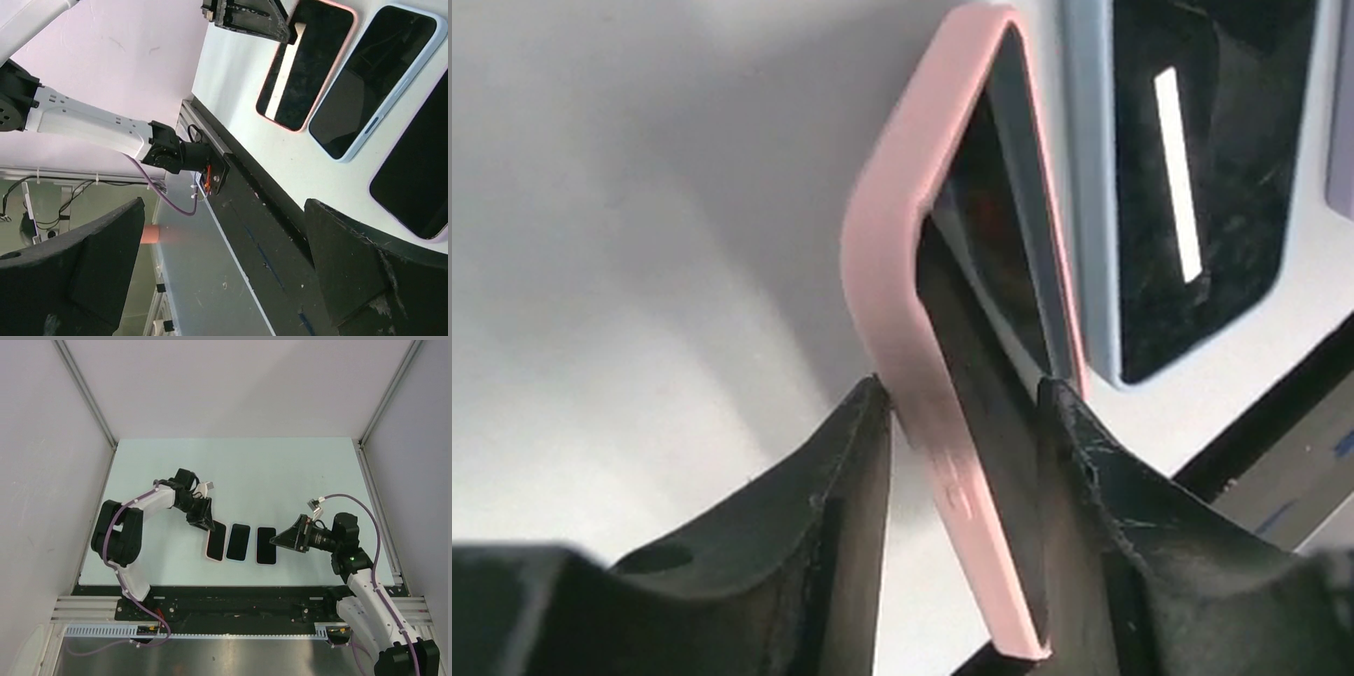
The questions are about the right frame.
What distance is the soft pink phone case at (925, 276) from the robot's fingertips?
(A) 43 millimeters
(B) 28 millimeters
(B)
